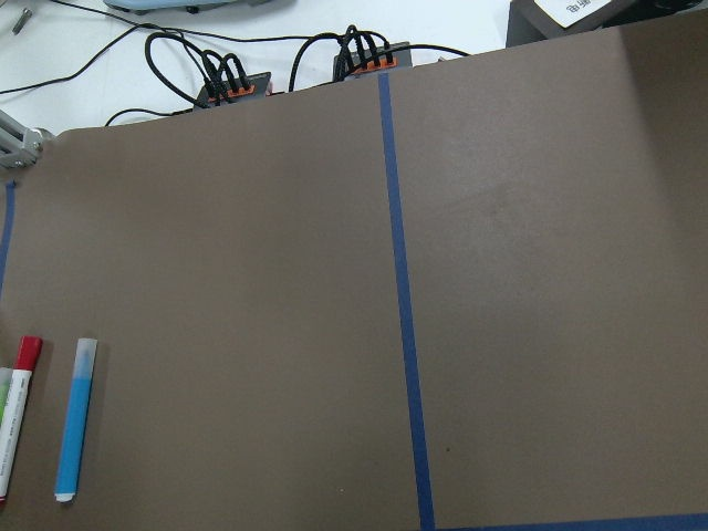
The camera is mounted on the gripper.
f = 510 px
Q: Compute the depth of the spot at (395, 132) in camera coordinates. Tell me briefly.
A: About 0.469 meters from the camera.
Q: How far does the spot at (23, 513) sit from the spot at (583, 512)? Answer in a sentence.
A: That's roughly 0.442 meters.
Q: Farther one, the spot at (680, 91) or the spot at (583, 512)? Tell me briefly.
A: Looks like the spot at (680, 91).
